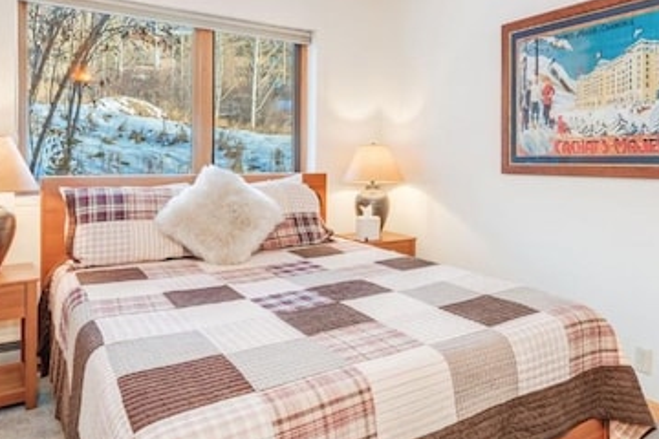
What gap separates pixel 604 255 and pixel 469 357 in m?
1.39

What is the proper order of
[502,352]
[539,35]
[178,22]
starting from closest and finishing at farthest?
1. [502,352]
2. [539,35]
3. [178,22]

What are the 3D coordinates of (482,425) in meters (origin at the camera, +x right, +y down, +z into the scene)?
(0.43, 0.57, 1.55)

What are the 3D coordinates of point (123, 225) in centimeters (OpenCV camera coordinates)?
(-99, 2, 271)

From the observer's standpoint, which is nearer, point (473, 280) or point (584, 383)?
point (584, 383)

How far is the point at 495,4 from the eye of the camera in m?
2.97

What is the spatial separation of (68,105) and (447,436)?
2720mm

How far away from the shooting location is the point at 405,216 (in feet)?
12.6

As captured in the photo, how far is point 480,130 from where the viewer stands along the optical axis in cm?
316

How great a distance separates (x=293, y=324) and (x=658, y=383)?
1.75 metres

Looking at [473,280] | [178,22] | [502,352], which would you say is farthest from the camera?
[178,22]

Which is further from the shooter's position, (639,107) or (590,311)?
(639,107)

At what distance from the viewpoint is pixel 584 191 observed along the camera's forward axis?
2.59 metres

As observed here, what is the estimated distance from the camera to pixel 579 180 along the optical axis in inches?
103

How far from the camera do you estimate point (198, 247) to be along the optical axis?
2.66 metres

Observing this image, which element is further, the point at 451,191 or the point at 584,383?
the point at 451,191

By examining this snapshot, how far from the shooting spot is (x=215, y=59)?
3.43 m

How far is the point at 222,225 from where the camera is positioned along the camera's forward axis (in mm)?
2682

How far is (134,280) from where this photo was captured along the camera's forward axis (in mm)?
2339

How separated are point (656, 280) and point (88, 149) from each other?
3050 mm

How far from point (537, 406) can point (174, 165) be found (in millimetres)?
2523

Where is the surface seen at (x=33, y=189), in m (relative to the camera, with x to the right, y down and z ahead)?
(-1.35, -0.15, 2.56)

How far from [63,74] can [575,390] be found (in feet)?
9.86
